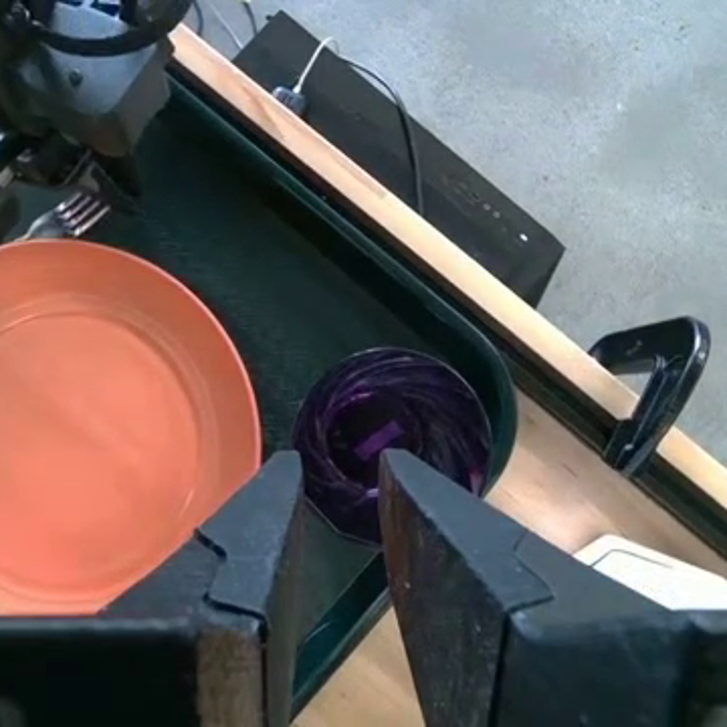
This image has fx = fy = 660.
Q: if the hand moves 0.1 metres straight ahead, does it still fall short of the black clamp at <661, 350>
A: Yes.
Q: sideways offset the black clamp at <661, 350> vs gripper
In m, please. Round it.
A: 0.22 metres to the right.
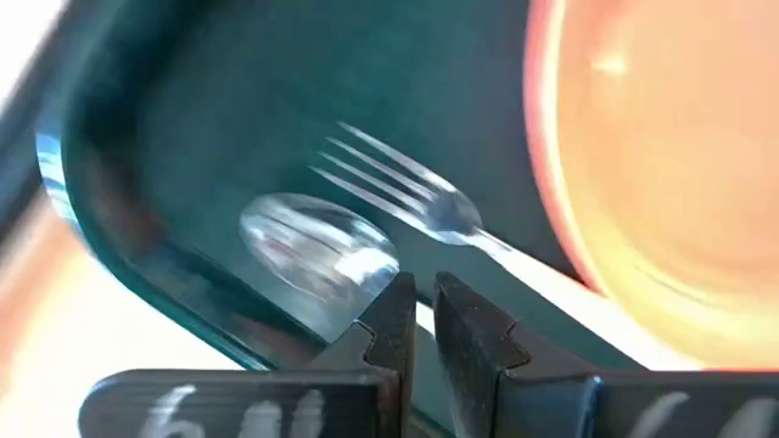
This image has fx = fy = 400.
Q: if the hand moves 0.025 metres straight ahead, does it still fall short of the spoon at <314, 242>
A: Yes.
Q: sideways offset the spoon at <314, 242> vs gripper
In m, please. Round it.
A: 0.04 metres to the left.
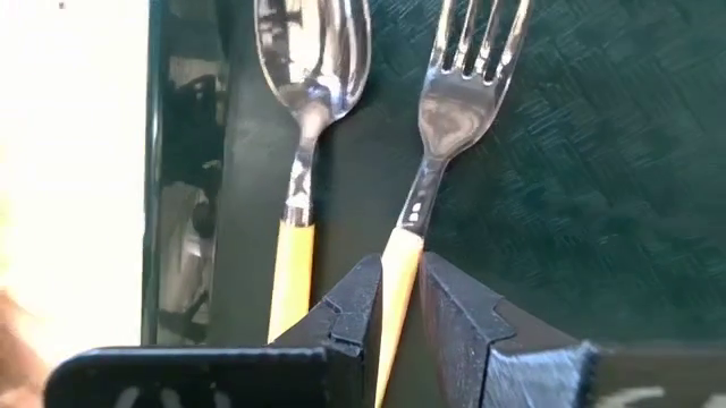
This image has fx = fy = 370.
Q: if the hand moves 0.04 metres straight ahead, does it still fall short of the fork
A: No.
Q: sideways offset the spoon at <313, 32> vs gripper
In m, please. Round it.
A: 0.03 metres to the left.
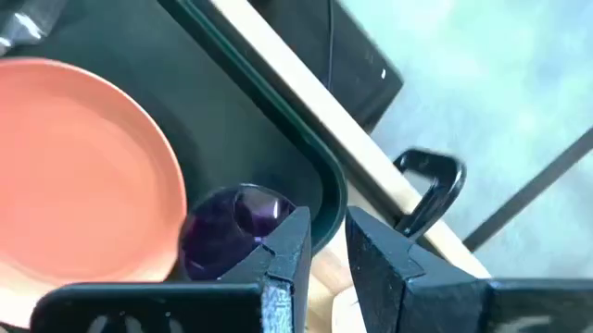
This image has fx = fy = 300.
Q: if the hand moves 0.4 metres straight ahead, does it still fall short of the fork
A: No.
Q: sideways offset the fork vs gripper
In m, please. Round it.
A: 0.27 metres to the left.
